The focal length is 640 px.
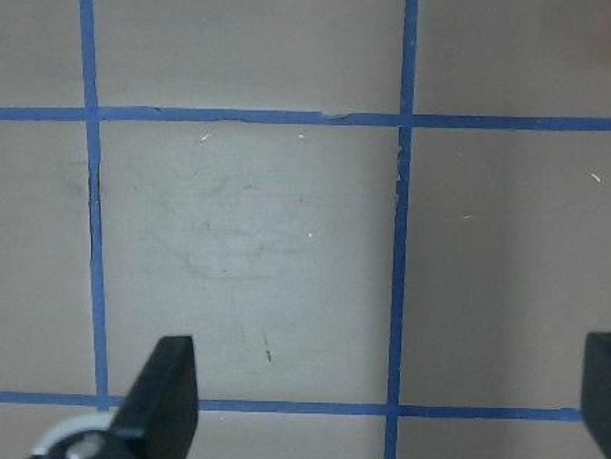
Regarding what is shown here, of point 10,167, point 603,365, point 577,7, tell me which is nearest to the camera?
point 603,365

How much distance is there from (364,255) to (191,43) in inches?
8.28

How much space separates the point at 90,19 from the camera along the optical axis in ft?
1.579

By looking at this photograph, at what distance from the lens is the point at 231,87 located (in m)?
0.485

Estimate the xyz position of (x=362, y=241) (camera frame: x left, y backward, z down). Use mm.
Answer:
(-44, -502, 10)

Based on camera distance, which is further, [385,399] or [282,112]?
[385,399]

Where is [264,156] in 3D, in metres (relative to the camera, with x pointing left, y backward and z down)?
(0.032, -0.493, -0.057)

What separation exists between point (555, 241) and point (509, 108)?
0.363 feet

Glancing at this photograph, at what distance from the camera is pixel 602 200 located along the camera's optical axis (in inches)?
19.04

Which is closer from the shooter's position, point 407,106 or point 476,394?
point 407,106

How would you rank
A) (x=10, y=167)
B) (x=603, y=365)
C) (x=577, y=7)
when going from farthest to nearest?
(x=10, y=167) > (x=577, y=7) > (x=603, y=365)

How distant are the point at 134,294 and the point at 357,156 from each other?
20.9 centimetres

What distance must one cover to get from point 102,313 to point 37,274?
0.059m

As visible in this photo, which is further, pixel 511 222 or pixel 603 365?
pixel 511 222

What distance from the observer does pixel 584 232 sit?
0.489 m

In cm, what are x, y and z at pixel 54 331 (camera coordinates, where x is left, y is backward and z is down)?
(20.2, -53.0, 8.2)

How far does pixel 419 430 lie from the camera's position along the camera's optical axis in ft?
1.730

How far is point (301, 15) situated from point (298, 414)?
316 mm

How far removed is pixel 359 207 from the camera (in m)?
0.496

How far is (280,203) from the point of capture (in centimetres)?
50.0

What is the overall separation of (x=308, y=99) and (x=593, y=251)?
251 mm

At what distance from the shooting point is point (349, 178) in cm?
49.3

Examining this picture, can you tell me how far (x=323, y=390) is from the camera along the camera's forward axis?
0.527m
